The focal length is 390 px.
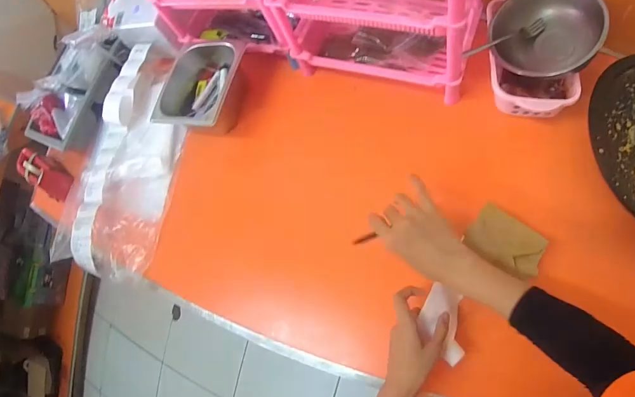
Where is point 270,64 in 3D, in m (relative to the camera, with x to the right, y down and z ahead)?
(-0.105, -0.261, 0.745)

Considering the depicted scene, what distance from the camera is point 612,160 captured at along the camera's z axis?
1.546 feet

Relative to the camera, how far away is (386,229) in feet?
1.53

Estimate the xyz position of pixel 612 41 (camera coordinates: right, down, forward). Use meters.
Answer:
(0.569, -0.330, 0.567)

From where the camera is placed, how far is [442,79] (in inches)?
22.23

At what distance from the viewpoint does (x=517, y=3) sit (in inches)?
20.90

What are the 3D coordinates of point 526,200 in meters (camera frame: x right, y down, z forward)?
(0.324, 0.003, 0.548)

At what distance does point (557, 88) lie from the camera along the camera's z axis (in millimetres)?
547

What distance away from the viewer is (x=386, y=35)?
64.5 centimetres

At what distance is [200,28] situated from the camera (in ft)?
2.59

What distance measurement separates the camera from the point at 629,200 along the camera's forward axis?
1.437 ft

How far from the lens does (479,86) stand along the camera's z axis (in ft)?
1.98
